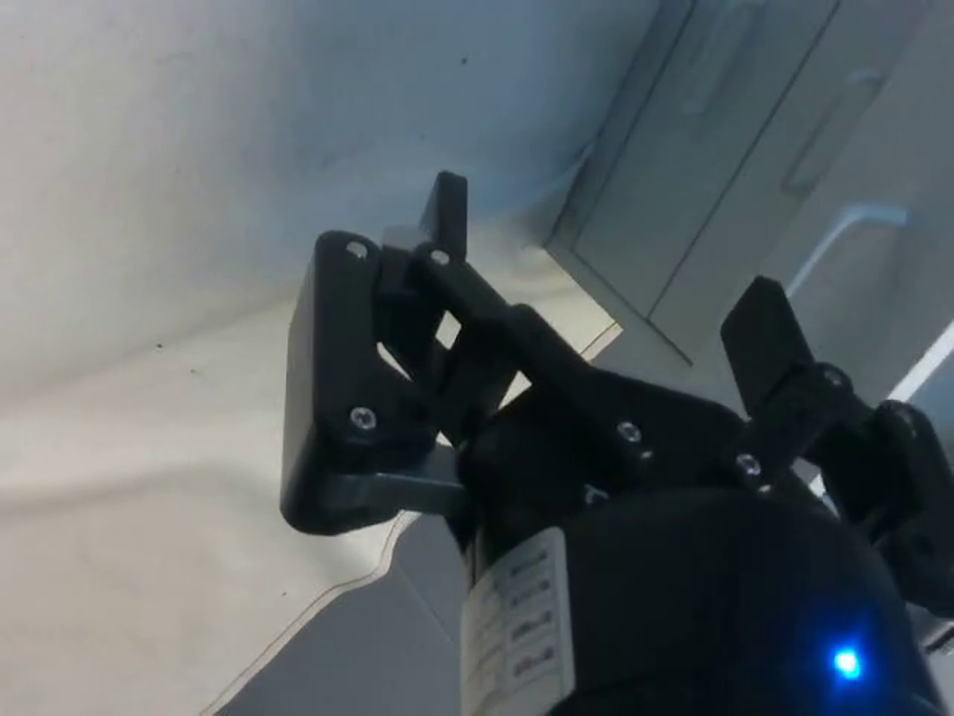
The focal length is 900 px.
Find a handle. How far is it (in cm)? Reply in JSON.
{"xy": [717, 58], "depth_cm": 50.2}
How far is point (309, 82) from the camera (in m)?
0.42
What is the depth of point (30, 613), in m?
0.56
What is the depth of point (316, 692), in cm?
147.0
